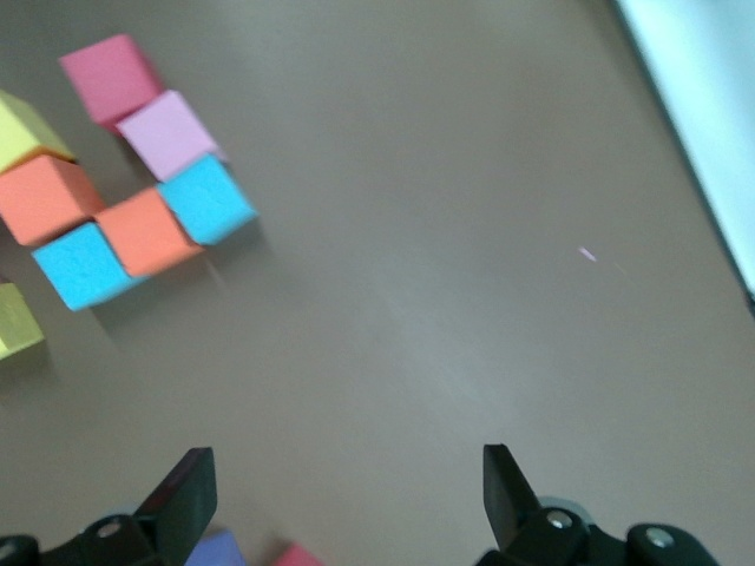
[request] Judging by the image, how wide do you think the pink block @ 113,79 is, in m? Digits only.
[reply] 0.066
